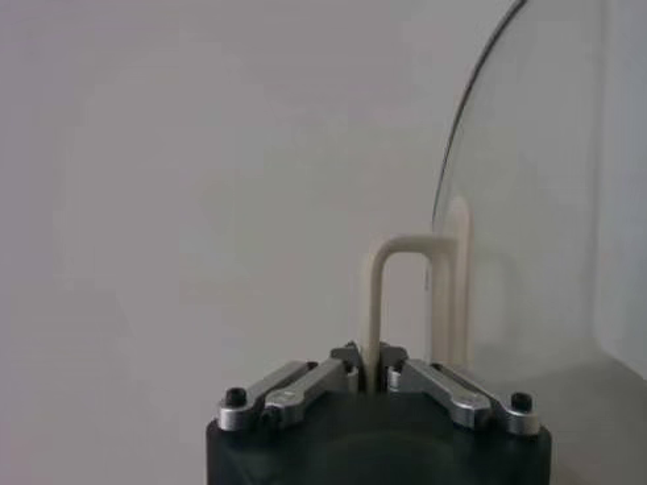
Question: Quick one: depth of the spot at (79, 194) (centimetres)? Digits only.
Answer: 59

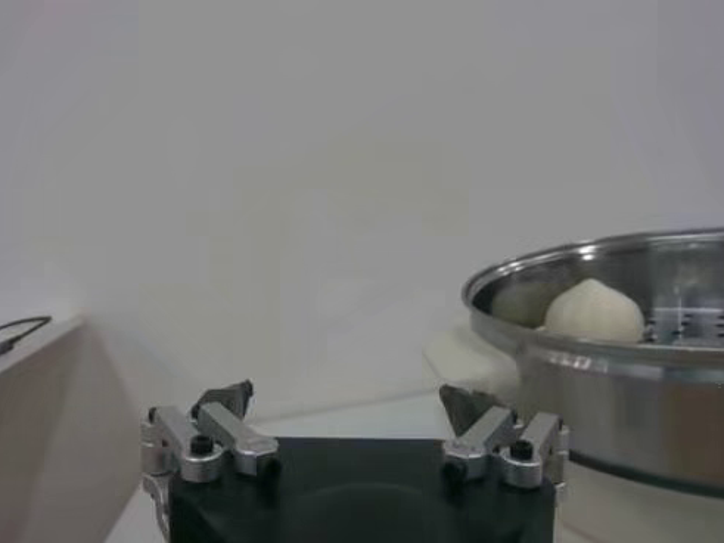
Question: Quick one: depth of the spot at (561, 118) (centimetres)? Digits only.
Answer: 64

